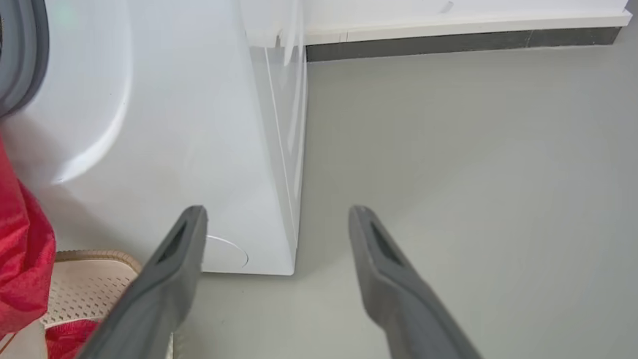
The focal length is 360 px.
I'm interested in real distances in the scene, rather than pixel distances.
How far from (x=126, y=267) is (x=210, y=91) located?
259mm

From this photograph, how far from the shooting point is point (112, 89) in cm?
27.6

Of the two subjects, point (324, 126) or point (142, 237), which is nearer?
point (142, 237)

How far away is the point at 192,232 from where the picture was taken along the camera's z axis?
94mm

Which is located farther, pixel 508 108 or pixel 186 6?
pixel 508 108

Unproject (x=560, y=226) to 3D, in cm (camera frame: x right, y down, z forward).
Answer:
(35.6, 7.0, 57.2)

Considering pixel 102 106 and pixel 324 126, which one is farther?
pixel 324 126

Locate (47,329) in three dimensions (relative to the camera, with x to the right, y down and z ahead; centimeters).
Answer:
(-39.1, 21.7, 45.7)

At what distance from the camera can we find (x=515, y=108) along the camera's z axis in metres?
0.747

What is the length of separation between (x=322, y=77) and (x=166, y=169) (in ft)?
1.981

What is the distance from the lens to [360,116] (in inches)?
30.07

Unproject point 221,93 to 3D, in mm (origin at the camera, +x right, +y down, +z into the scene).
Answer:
(-73, -64, 263)

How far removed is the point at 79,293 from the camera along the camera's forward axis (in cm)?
44.0

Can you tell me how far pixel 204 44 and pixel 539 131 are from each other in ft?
2.180

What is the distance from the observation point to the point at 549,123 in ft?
2.345

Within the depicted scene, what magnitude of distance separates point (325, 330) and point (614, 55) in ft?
2.808

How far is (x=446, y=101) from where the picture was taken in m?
0.774

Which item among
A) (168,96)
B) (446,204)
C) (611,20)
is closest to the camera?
(168,96)

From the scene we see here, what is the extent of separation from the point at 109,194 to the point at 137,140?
0.339ft

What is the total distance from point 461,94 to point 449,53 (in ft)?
0.494

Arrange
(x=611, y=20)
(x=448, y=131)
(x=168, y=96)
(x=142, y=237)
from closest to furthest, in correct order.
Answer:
(x=168, y=96) → (x=142, y=237) → (x=448, y=131) → (x=611, y=20)

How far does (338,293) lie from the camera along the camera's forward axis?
20.26 inches

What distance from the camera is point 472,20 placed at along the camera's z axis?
825mm
